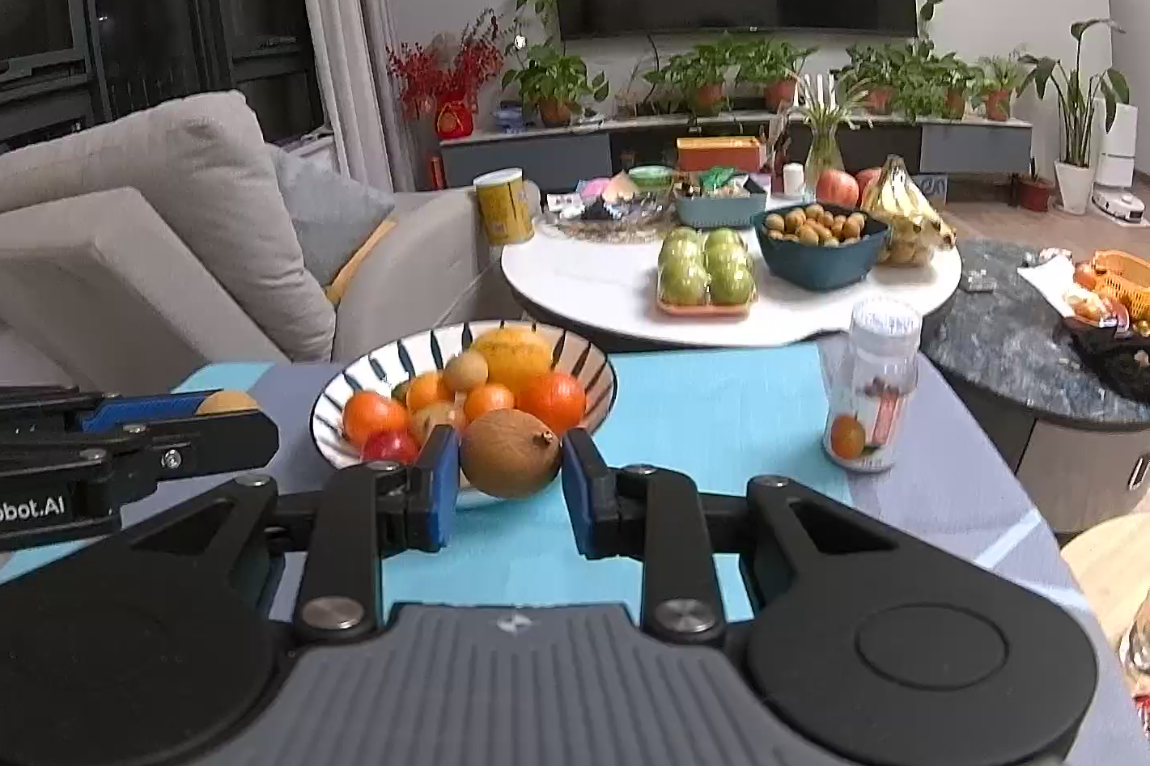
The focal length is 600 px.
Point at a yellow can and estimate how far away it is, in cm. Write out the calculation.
Position in the image: (500, 190)
Endpoints: (496, 171), (512, 243)
Apparent size = √((512 − 496)² + (243 − 171)²) = 74 px
Real size ≈ 12.9 cm
Depth = focal length × real size / apparent size = 600 × 12.9 / 74 = 104.6 cm
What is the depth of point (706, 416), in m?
0.347
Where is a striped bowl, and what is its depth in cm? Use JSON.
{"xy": [423, 351], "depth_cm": 41.9}
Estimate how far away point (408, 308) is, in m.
0.867
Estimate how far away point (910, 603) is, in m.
0.049
